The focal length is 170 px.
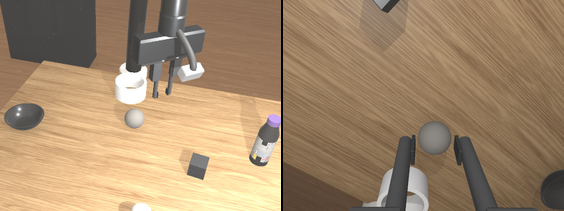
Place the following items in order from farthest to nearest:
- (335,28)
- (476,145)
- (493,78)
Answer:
1. (476,145)
2. (493,78)
3. (335,28)

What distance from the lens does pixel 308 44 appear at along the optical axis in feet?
0.77

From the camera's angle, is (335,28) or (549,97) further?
(549,97)

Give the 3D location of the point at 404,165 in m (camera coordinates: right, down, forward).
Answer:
(-0.009, 0.029, 0.084)

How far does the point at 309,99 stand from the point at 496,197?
404 millimetres

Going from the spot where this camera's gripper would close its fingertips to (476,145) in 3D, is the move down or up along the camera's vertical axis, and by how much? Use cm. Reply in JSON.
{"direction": "down", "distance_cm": 4.8}

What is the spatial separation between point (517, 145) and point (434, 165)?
15.5 centimetres

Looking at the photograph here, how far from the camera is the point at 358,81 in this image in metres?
0.26

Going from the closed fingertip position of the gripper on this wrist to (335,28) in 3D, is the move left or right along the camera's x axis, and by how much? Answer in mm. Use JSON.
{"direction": "left", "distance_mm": 124}

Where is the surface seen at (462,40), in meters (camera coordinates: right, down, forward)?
(0.053, -0.090, 0.236)

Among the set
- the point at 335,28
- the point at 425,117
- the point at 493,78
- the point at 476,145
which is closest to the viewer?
the point at 335,28

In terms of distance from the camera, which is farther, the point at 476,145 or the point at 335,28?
the point at 476,145

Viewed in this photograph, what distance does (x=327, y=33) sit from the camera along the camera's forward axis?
23.0 cm

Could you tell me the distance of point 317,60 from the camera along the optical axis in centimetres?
24.5

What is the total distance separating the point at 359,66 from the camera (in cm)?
24.9

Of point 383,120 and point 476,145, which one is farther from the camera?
point 476,145

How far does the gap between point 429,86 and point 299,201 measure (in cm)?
178.5

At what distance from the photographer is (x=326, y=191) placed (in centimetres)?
139.2

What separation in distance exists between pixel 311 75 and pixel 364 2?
0.429 feet

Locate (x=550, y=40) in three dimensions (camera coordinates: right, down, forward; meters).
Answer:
(0.177, -0.090, 0.237)

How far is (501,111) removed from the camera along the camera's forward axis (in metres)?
0.28

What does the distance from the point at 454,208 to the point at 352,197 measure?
4.442 feet

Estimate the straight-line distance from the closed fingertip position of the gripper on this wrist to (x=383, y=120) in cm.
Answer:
19.1

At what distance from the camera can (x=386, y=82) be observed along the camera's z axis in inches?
10.20

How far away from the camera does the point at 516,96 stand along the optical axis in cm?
27.1

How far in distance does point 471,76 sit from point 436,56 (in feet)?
0.20

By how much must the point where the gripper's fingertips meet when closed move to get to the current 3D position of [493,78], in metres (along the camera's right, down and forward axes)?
(0.099, -0.064, 0.149)
